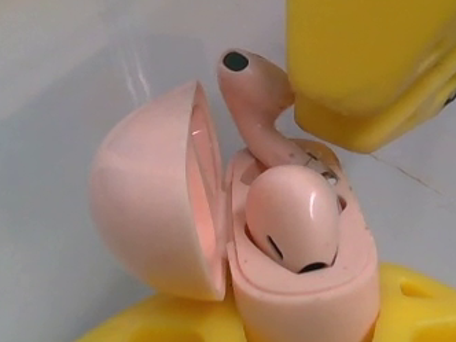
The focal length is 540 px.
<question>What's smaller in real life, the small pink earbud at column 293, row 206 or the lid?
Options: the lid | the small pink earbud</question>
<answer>the small pink earbud</answer>
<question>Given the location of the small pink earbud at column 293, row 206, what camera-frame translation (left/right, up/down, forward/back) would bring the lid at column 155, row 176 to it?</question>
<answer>Right by 1.7 centimetres, then down by 0.5 centimetres, then forward by 0.5 centimetres.</answer>
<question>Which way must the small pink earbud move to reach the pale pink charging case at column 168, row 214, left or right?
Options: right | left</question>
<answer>left</answer>
